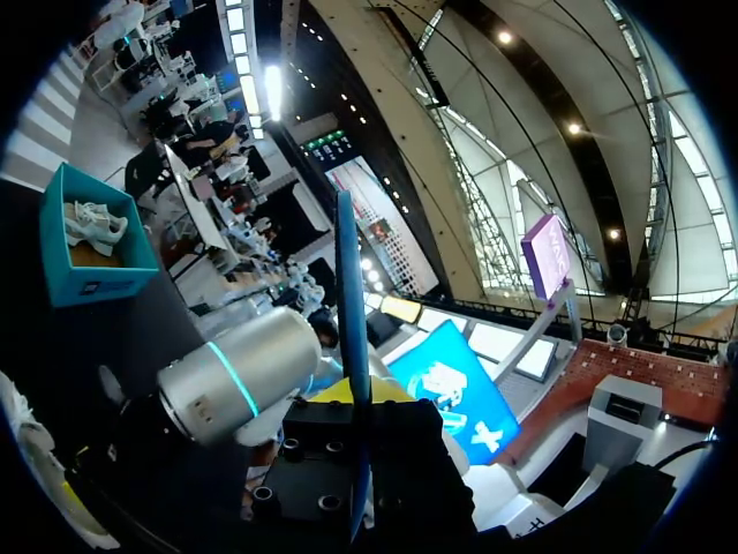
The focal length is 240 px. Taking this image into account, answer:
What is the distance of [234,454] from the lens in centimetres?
53.3

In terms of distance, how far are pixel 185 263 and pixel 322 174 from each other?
5103 mm

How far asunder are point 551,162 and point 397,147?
3688 mm

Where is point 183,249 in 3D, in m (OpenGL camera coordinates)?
(-1.991, 0.358, -2.099)

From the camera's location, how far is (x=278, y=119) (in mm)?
5648

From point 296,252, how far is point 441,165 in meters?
4.328

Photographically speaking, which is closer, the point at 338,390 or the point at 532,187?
the point at 338,390

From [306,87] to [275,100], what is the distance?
106.7 cm

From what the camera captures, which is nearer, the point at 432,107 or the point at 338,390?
the point at 338,390

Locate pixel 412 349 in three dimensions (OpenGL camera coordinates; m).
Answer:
(0.257, -0.375, -1.330)

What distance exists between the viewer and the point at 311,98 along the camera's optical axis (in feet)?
18.375

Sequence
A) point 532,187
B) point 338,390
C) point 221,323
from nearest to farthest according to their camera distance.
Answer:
point 338,390 → point 221,323 → point 532,187

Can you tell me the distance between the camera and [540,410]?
172.1 centimetres

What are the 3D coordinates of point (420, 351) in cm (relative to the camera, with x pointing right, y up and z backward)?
(30.5, -39.1, -133.1)

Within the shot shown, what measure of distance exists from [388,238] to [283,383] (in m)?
6.498

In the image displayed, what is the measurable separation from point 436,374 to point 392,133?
573.8 cm

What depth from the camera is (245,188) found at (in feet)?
16.137

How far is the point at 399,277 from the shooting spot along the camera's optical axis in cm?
659.8

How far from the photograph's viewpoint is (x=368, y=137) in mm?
5981

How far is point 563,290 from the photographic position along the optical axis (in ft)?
6.101

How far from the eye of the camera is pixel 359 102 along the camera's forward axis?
5.361 metres

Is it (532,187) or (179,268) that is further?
(532,187)

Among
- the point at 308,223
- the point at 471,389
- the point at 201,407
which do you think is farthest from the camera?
the point at 308,223
